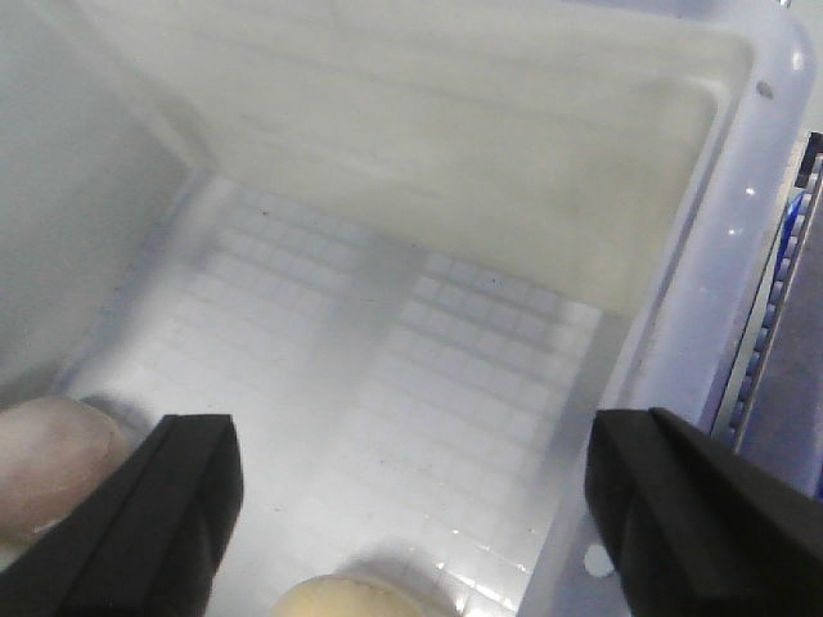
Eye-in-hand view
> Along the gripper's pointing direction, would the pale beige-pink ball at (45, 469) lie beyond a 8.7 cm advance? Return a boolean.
true
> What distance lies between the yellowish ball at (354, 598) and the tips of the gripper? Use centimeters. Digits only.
18.2
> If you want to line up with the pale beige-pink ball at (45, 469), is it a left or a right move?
left
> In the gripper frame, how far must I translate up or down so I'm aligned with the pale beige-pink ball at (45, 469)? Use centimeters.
down 13.2
